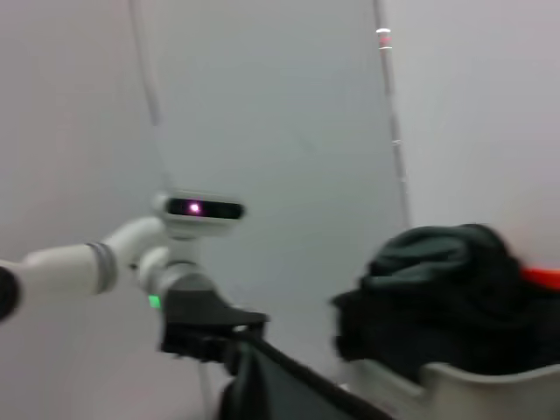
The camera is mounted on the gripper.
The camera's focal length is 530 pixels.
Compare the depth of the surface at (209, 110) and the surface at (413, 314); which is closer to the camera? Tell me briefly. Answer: The surface at (413, 314).
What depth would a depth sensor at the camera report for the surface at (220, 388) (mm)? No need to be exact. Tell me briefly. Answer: I'd estimate 831 mm.
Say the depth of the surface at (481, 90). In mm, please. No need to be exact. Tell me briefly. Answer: Depth: 728 mm.
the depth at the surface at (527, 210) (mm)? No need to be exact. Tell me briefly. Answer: Close to 691 mm.
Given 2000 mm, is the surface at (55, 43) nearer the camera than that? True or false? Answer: True
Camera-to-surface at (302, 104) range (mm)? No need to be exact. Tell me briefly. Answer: About 853 mm.
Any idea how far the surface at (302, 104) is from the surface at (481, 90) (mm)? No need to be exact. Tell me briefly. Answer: Around 271 mm, point to point.
